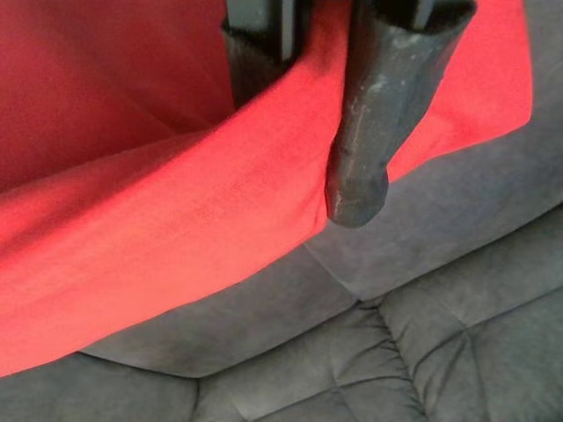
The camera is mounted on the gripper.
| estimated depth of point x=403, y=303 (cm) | 73.0 |
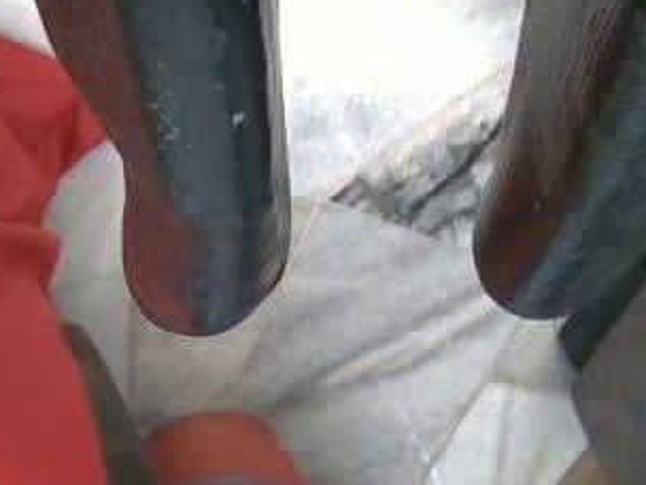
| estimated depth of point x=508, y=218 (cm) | 8.9 |
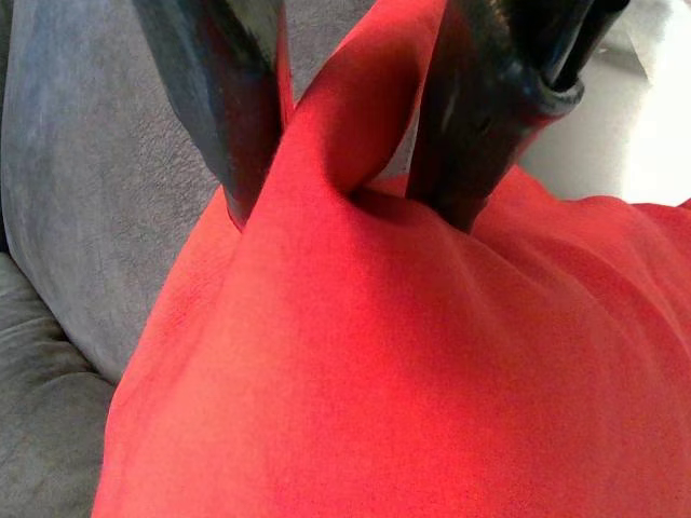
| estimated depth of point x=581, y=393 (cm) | 7.2 |
